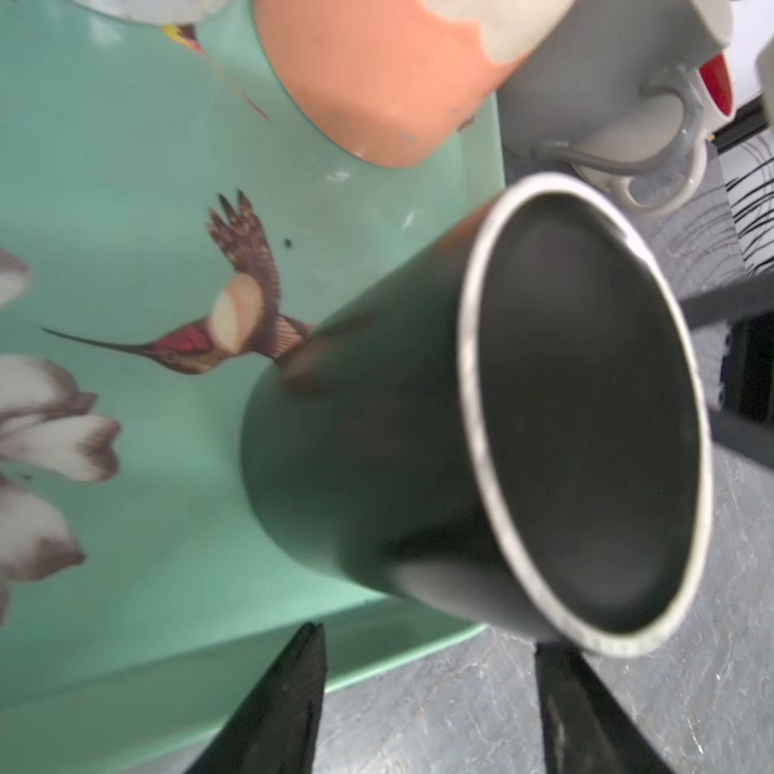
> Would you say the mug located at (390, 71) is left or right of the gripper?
Left.
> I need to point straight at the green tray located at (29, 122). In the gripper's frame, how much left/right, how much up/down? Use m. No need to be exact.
0.10 m left, 0.10 m up.
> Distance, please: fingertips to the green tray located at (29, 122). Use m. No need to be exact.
About 0.15 m.
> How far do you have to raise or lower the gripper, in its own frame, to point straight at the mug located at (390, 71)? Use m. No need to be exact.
0.11 m up.
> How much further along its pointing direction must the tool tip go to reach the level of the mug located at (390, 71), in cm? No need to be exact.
About 11 cm.
